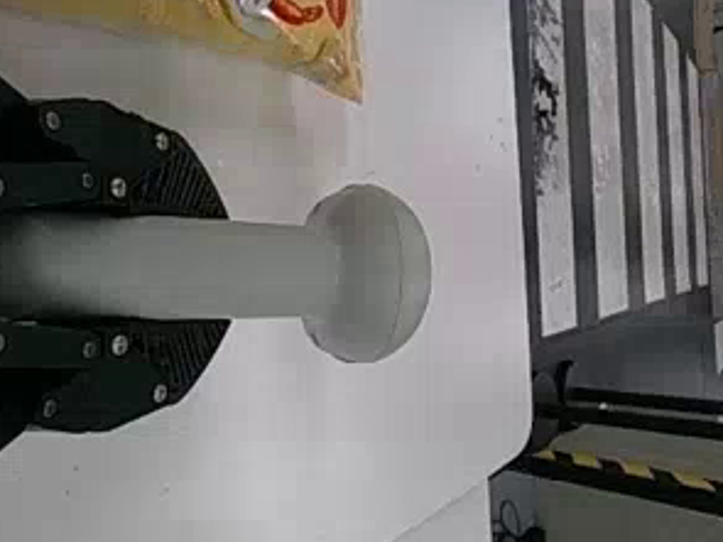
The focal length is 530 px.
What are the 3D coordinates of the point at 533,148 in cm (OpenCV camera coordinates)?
(74.8, -53.4, 226.8)

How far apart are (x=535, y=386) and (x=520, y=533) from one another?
0.57m

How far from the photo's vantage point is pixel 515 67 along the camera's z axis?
2.19 meters

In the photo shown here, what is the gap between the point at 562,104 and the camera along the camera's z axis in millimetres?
2531

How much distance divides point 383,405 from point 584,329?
2571 mm

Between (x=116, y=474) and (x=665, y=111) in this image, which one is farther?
(x=665, y=111)

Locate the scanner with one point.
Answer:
(368,273)

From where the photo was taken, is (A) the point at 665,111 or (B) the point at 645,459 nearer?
(B) the point at 645,459

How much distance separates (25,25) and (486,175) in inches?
14.15

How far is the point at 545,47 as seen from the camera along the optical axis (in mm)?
2403

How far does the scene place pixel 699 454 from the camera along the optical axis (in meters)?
2.04

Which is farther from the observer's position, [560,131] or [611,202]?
[611,202]

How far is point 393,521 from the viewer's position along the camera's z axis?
0.37m

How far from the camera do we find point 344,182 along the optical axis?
0.35m

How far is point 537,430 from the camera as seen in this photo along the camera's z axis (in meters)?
2.14

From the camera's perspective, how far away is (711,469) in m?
1.89

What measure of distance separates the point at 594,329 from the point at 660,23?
9.552ft

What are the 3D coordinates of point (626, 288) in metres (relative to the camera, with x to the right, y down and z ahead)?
(1.640, 0.107, 3.198)
